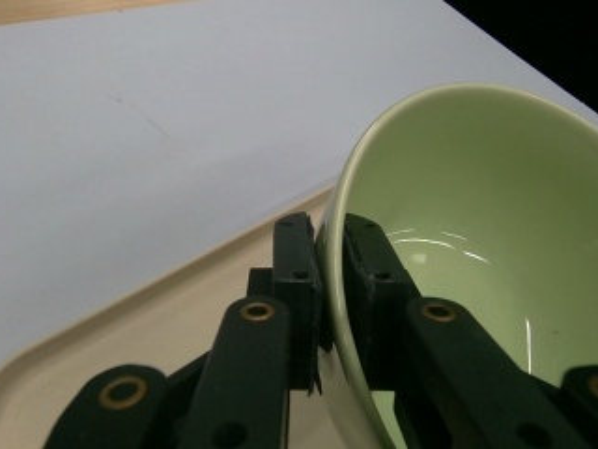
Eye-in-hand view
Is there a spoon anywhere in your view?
No, there's no spoon in view.
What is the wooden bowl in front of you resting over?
The bowl isn't wooden; it's glossy and ceramic-looking, over a beige tray.
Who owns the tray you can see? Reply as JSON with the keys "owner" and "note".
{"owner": null, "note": "The photo doesn't show who owns the tray."}
Does the gap between the lens and the bowl seen at (522, 253) exceed 25 centimeters? True or false?
false
Could you estimate how far point (539, 298) is from the camera?
14.1 centimeters
Range to the tray seen at (165, 328)?
18.5 centimeters
Can you tell how much farther the camera is from point (363, 21) than from point (305, 131)?
12.8 centimeters
